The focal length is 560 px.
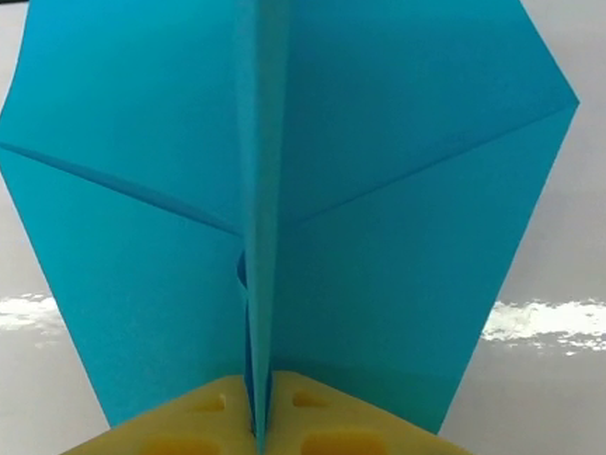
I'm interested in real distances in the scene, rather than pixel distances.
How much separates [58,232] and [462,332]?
7.3 centimetres

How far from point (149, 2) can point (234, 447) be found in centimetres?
7.5

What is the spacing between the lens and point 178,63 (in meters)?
0.096

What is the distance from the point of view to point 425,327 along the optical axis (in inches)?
3.76

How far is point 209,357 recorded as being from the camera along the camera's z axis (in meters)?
0.097

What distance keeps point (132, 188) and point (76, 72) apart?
24 millimetres

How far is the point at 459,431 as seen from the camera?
0.104 m

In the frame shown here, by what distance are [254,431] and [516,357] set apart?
0.181 ft

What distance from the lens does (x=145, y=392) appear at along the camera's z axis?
3.85 inches

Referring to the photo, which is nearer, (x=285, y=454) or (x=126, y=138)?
(x=285, y=454)

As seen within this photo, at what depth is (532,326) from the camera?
0.342ft

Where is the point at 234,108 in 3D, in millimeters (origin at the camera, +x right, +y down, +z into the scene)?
(-12, -21, 96)

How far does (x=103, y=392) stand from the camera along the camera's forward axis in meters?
0.099

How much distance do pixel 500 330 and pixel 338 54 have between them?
57 millimetres

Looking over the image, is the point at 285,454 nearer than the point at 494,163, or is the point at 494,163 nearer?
the point at 285,454

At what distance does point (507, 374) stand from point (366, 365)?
0.089ft

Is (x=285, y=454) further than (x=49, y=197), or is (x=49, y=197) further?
(x=49, y=197)

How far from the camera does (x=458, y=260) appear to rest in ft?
0.313

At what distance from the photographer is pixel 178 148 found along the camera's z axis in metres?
0.096

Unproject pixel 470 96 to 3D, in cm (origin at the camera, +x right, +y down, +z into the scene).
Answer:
(2.8, -2.2, 9.5)

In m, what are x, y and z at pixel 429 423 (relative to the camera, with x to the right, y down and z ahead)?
(0.021, 0.033, 0.098)
